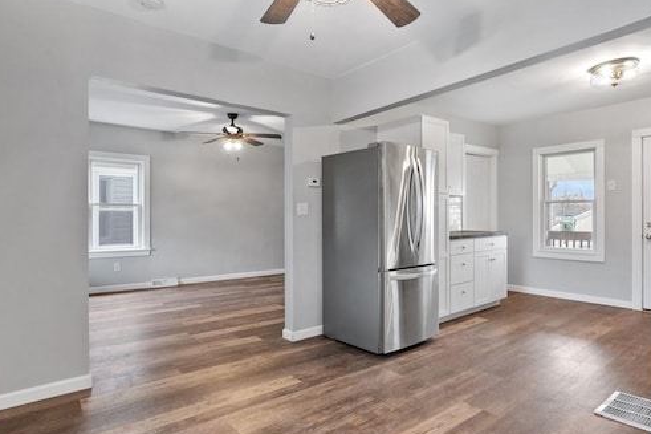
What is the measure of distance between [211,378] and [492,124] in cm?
533

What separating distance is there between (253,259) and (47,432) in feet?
18.2

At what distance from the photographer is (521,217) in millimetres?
5704

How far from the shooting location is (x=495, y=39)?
2.57 metres

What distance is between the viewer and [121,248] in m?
6.31

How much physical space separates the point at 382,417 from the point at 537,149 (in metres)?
4.86

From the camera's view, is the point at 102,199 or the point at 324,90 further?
the point at 102,199

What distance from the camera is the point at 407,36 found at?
304 cm

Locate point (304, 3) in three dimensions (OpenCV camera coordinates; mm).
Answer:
(-136, -1452, 2628)

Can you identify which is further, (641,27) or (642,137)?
(642,137)

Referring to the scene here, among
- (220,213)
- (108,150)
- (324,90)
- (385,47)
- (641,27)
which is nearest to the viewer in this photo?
(641,27)

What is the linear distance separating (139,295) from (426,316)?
4431mm

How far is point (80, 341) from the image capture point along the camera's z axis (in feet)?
8.86

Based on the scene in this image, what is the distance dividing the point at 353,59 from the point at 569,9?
180 cm

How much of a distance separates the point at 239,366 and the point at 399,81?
2735 millimetres

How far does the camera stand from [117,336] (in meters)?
3.85

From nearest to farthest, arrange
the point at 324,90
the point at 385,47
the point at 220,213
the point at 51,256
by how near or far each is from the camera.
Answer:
the point at 51,256, the point at 385,47, the point at 324,90, the point at 220,213

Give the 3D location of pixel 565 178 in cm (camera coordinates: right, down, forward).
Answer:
(347, -55, 530)

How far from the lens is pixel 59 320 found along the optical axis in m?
2.63

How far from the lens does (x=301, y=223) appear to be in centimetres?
380

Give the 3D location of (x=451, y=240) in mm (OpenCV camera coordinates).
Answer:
(1449, 276, 4256)

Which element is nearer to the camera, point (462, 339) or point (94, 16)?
point (94, 16)

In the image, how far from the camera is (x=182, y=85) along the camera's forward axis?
3.12 m
